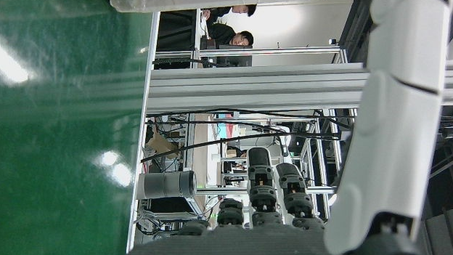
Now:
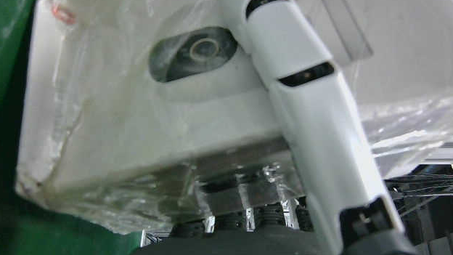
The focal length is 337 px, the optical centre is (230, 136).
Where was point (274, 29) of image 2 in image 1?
out of view
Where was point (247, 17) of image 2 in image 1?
out of view
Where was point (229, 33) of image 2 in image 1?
out of view
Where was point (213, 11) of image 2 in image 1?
out of view
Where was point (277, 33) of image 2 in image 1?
out of view
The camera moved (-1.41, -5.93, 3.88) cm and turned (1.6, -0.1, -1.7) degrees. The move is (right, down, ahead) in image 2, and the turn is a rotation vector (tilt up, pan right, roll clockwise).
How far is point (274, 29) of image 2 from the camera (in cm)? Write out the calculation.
Same point in image 1: out of view, so can't triangulate
Estimated depth ≈ 17.0 cm
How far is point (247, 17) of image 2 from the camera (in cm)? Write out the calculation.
Same point in image 1: out of view, so can't triangulate
Estimated depth ≈ 18.0 cm
